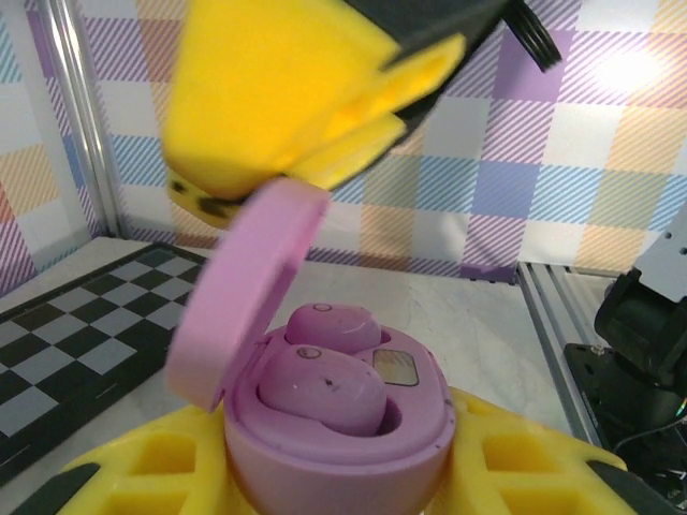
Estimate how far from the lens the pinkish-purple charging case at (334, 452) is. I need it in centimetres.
Roughly 5.5 centimetres
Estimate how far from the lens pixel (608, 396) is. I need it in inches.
Roughly 15.8 inches
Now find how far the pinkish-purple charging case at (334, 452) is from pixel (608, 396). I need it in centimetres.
Roughly 44.6 centimetres
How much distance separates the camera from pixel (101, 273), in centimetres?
Roughly 55.0 centimetres
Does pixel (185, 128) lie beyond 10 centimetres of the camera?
No
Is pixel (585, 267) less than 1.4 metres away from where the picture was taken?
Yes
